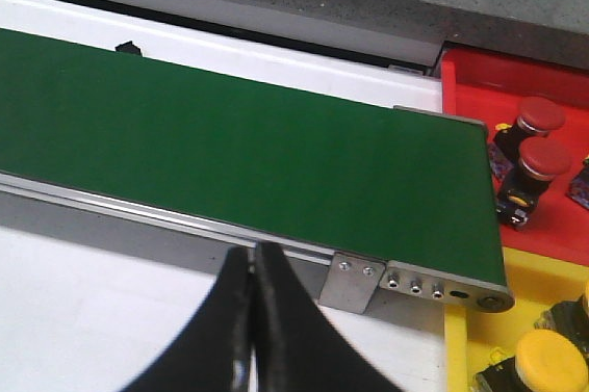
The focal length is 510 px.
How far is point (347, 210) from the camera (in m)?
0.35
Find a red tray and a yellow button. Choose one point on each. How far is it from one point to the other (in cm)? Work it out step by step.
Red tray: at (486, 84), depth ~ 56.2 cm
Yellow button: at (551, 365), depth ~ 28.1 cm
Gap across the image ~ 20.7 cm
Depth gap = 56.2 - 28.1 = 28.1 cm
Straight-line distance = sqrt(gap across the image**2 + depth gap**2) = sqrt(20.7**2 + 28.1**2) = 34.9 cm
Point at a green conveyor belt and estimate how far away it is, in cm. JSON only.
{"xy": [361, 178], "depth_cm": 37.2}
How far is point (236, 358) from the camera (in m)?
0.07
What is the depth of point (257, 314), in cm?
9.0
